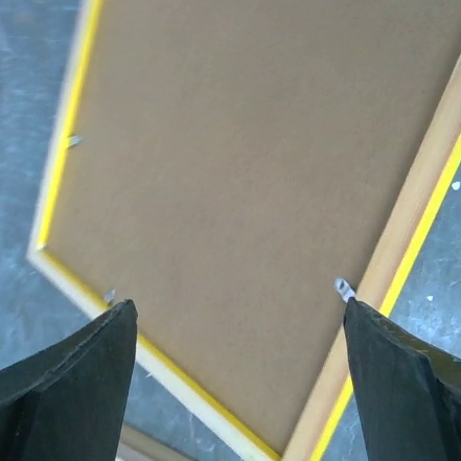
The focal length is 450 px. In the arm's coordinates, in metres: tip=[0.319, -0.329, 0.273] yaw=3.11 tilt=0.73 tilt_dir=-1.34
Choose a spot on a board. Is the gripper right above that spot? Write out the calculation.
Board: pixel (267, 120)
Where the gripper would land: (312, 220)
Error right in the picture: about -0.022 m
Error up in the picture: about 0.076 m
Picture right, in the arm's axes = (cos(yaw), sin(yaw)) = (cos(3.11), sin(3.11)) = (-1.000, 0.032)
Picture up, in the arm's axes = (-sin(yaw), cos(yaw)) = (-0.032, -1.000)
Move = error right * picture right + error up * picture up = -0.022 * (-1.000, 0.032) + 0.076 * (-0.032, -1.000) = (0.020, -0.077) m
New position = tip + move = (0.319, -0.329) + (0.020, -0.077) = (0.339, -0.406) m
Distance to move = sqrt(0.020^2 + (-0.077)^2) = 0.080 m
Lined up (within 0.02 m)? 0.080 >= 0.02, so no
